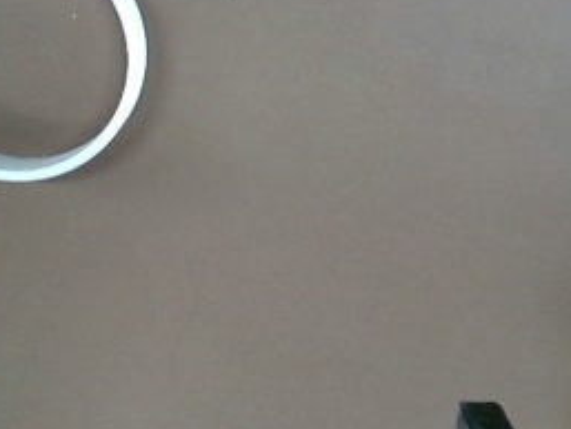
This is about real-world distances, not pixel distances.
Q: Measure the spot at <227, 341> to the spot at <321, 181>, straight line. Use a full sentence.
A: The distance separating the spot at <227, 341> and the spot at <321, 181> is roughly 0.129m.
Q: Tell me the distance from the camera to the spot at <198, 330>. Use a full sentence.
A: Relative to the camera, the spot at <198, 330> sits at a depth of 0.596m.
Q: what is distance of the spot at <534, 176> to the camera
Use a full sentence.
A: The distance from the camera to the spot at <534, 176> is 0.560m.
Q: depth from camera for the spot at <227, 341>
Use a full sentence.
A: Measured from the camera, the spot at <227, 341> is 0.599m away.
Q: What distance is the spot at <461, 398> from the camera at? Use a full sentence.
A: From where the picture was taken, the spot at <461, 398> is about 0.614m away.
Q: Need depth of the spot at <67, 72> from the camera. Use a full sentence.
A: Looking through the camera, the spot at <67, 72> is about 0.535m away.
Q: Depth reading at the spot at <321, 181>? Use a full sentence.
A: The spot at <321, 181> sits 0.561m from the camera.
